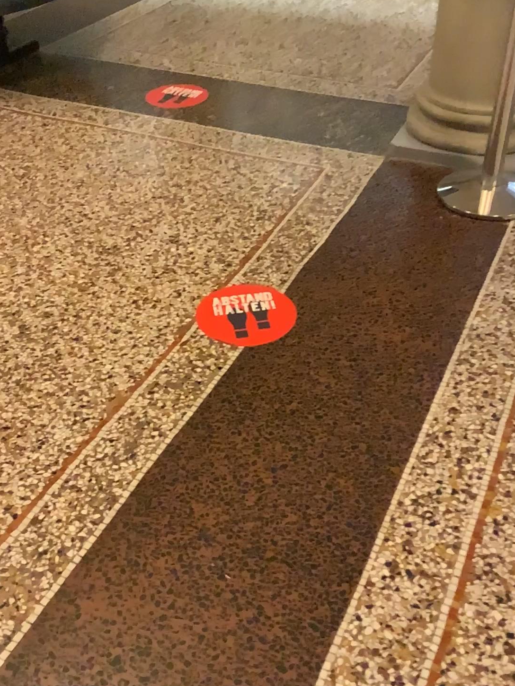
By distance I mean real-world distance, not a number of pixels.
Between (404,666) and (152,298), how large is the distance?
130 cm

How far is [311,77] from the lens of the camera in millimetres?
3727

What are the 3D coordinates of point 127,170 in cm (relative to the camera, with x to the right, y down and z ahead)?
(-51, -68, 294)

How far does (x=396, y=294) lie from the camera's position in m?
2.27

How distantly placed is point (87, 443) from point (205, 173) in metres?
1.43

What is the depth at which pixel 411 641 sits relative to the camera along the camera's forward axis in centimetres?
141

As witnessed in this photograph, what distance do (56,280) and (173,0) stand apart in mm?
3247

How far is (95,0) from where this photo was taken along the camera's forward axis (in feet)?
16.0

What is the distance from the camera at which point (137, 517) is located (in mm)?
1649

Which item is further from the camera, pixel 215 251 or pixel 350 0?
pixel 350 0

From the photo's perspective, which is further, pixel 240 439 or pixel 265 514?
pixel 240 439

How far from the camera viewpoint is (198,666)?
1.38m

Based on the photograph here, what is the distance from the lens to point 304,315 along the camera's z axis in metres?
2.20

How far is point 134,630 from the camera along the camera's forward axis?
144 cm

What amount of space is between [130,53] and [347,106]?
1.39m

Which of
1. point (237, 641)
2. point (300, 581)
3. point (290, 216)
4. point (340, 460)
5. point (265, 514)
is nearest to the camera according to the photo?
point (237, 641)

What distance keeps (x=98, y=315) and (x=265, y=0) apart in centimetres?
345

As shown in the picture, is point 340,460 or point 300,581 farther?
point 340,460

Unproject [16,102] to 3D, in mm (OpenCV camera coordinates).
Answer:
(-1139, -1139, 3526)

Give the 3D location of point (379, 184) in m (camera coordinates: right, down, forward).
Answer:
(0.45, -0.59, 2.80)

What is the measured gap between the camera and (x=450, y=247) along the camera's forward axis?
2469 mm

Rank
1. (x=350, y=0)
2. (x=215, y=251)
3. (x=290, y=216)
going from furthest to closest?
(x=350, y=0)
(x=290, y=216)
(x=215, y=251)

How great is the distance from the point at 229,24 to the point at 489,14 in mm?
2220
